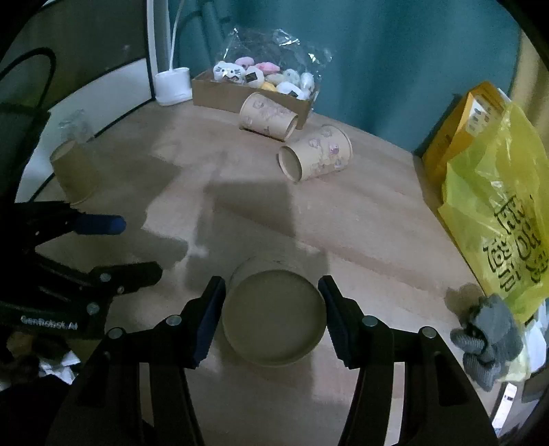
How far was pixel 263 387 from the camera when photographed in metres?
0.14

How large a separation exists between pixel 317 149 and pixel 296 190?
0.198ft

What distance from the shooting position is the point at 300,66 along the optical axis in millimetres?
332

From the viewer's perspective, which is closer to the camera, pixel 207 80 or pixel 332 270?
pixel 332 270

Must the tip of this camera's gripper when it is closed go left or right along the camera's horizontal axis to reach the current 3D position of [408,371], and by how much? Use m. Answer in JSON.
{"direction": "right", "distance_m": 0.051}

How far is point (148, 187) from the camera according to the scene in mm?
248

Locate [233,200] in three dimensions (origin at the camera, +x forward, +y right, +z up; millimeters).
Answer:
(249, -46, 30)

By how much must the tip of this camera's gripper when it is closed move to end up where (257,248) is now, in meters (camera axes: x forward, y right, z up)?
(0.087, -0.016, 0.013)

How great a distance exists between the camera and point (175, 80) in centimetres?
38.2

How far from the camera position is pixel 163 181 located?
0.26 meters

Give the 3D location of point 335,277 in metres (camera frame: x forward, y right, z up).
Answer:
(0.204, 0.066, -0.053)

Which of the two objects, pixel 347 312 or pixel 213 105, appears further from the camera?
pixel 213 105

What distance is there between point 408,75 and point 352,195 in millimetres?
291

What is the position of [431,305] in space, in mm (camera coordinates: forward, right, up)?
(187, 193, -97)

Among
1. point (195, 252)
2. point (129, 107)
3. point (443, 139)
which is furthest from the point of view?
point (129, 107)

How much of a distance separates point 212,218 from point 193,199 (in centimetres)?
4.1

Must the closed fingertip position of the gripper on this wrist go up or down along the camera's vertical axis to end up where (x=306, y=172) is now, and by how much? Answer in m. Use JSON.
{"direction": "up", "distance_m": 0.101}

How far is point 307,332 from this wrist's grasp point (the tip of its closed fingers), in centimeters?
4.4

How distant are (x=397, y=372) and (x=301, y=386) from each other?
0.331 feet

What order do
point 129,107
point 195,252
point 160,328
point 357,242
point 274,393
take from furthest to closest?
point 129,107, point 357,242, point 195,252, point 274,393, point 160,328

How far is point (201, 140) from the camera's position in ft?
1.05

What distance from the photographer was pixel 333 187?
283mm

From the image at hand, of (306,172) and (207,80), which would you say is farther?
(207,80)

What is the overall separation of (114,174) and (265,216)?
0.25 meters

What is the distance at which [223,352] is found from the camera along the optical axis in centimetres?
15.3

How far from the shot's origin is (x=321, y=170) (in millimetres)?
260

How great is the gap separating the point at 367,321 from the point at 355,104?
0.47 metres
